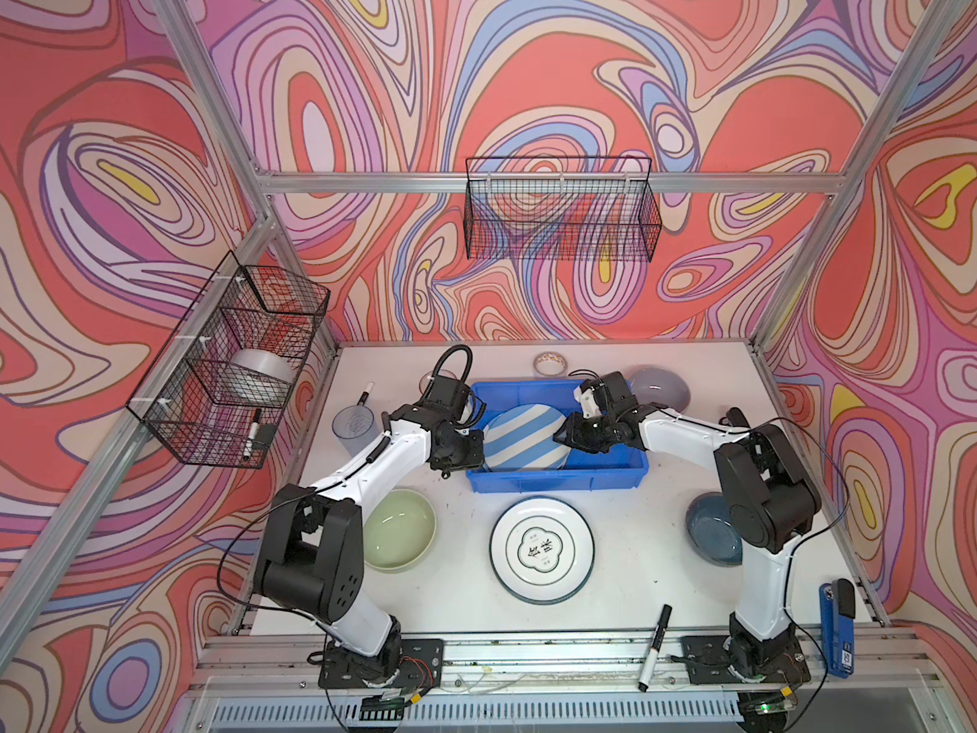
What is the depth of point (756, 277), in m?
1.146
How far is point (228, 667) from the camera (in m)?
0.752
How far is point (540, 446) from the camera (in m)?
0.983
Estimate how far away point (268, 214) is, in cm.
94.8
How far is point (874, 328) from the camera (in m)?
0.866
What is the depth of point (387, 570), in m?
0.799
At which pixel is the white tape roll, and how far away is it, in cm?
(251, 374), 70.6 cm
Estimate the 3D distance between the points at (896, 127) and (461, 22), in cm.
81.7
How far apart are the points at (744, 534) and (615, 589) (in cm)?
34.3
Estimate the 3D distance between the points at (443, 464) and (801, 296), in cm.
95.7
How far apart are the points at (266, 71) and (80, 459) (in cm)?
69.2
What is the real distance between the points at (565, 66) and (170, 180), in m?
0.691
